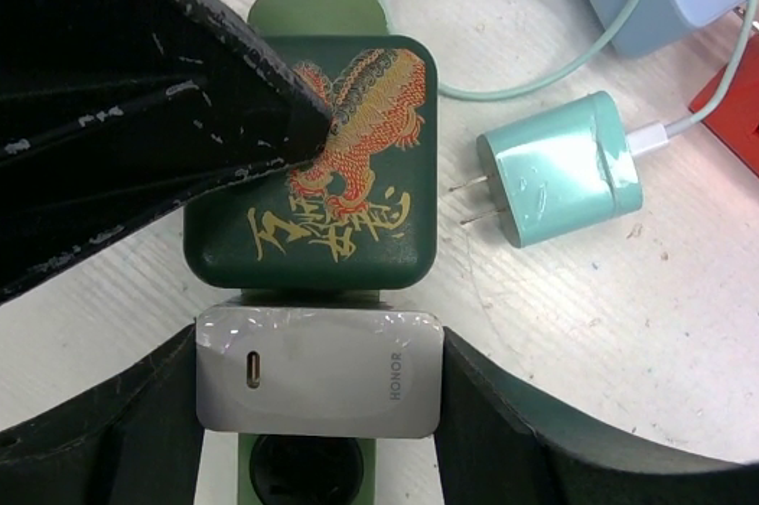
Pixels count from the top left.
**Question:** If the image is revealed gradually from the bottom up, which of the light green socket strip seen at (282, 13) or the white plug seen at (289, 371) appears last?
**Answer:** the light green socket strip

**Question:** Looking from the bottom of the picture upward, is the light green socket strip seen later than the white plug?
**Answer:** yes

